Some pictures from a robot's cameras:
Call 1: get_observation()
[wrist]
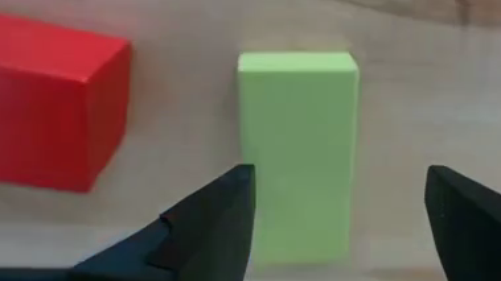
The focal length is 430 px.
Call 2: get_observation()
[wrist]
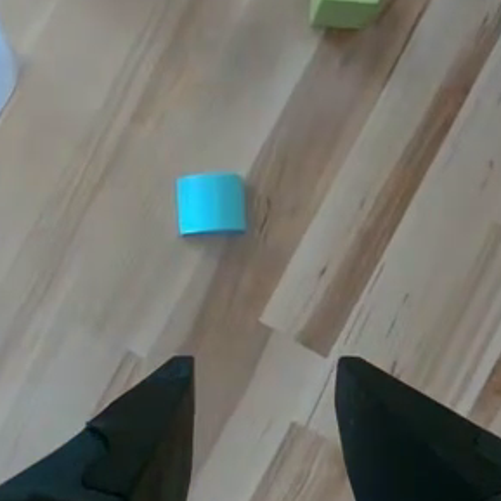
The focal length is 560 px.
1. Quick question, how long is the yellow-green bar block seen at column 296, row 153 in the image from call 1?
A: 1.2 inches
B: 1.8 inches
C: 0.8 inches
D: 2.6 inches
D: 2.6 inches
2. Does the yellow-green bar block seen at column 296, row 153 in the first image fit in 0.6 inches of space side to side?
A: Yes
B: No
B: No
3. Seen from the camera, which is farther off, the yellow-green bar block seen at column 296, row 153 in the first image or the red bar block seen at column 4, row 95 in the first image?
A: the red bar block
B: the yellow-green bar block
B: the yellow-green bar block
